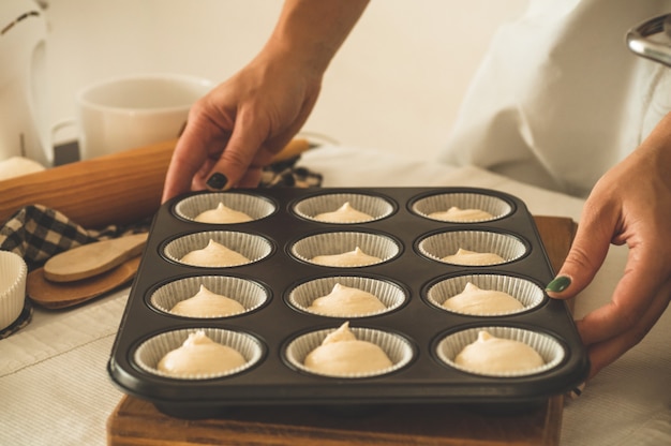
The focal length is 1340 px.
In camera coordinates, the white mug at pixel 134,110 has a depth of 107.1 cm.
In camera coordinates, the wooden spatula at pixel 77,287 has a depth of 93.5 cm.
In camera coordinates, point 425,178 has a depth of 115.5 cm.
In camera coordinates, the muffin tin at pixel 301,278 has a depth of 82.5 cm.
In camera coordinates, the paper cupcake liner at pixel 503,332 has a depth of 76.3 cm.
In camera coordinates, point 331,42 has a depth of 107.8 cm.
